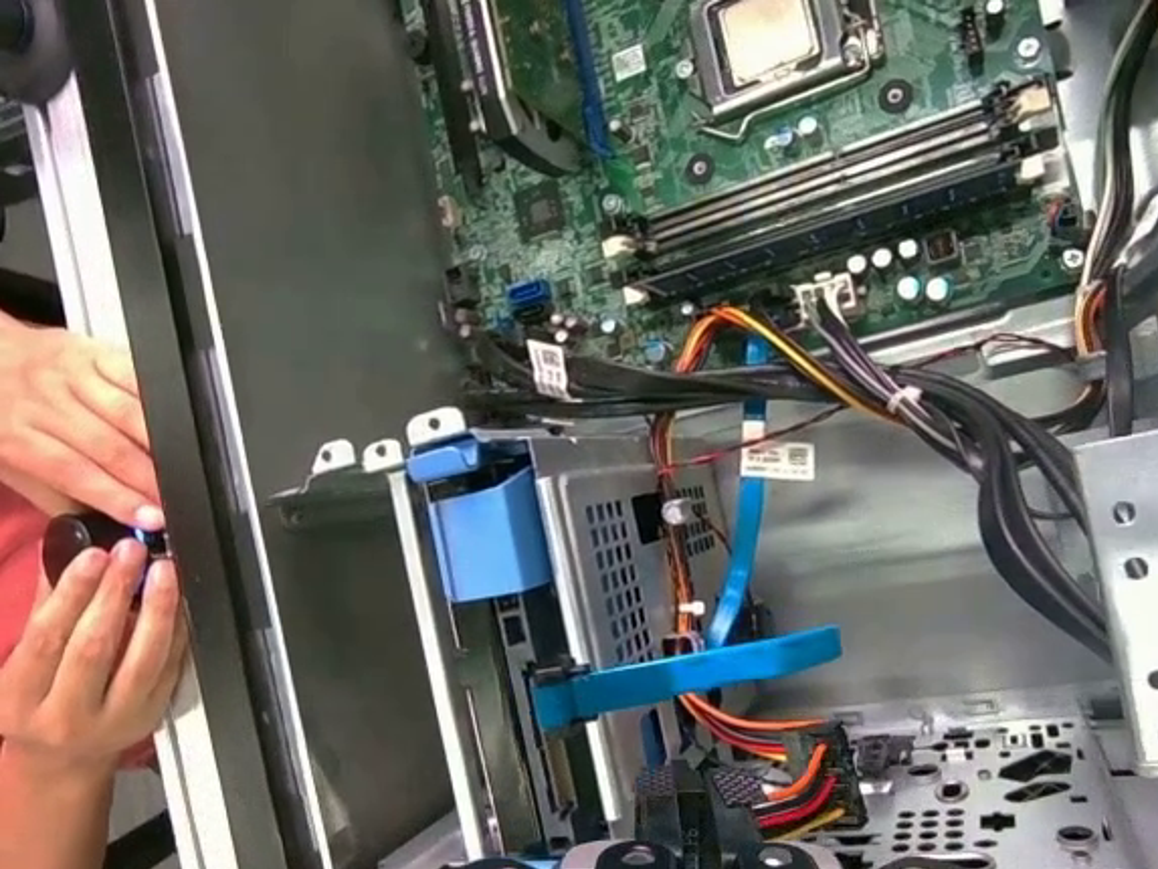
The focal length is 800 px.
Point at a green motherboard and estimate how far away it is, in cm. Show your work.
Pixel: (694, 146)
Opposite edges: (439, 182), (1068, 182)
Apparent span = 1068 - 439 = 629 px
Physical span ≈ 25.3 cm
Depth = focal length * physical span / apparent span = 800 * 25.3 / 629 = 32.2 cm
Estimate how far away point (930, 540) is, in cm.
30.8
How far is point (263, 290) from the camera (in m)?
0.25
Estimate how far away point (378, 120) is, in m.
0.33
